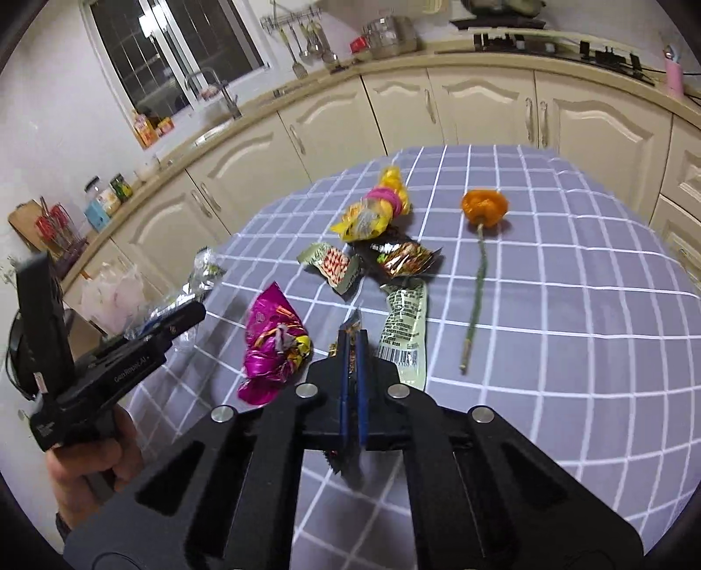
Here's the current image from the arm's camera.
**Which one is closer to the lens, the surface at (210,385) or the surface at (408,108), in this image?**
the surface at (210,385)

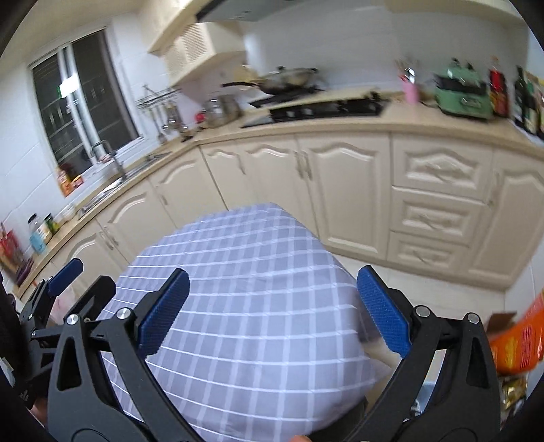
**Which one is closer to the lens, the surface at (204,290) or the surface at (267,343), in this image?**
the surface at (267,343)

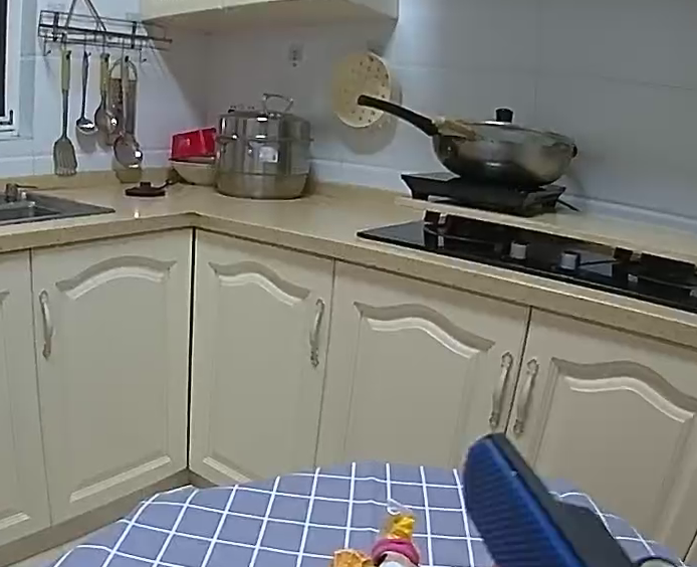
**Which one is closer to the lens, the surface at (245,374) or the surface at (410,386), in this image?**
the surface at (410,386)

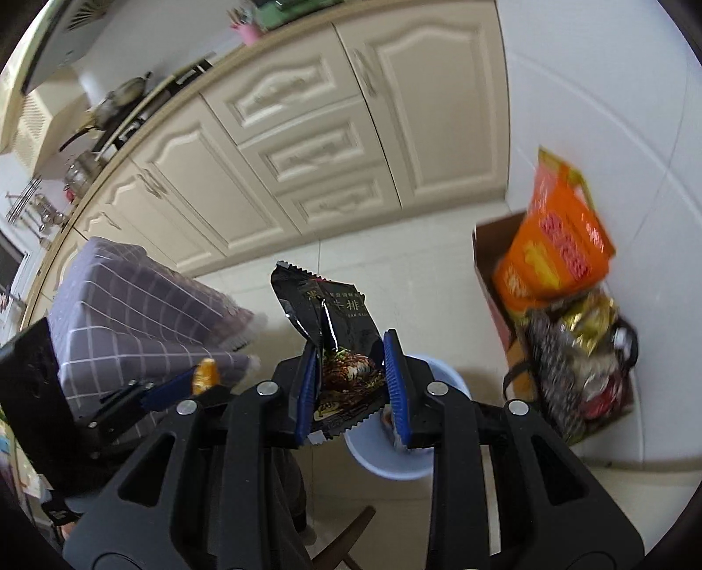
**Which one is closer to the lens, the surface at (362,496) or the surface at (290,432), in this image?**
the surface at (290,432)

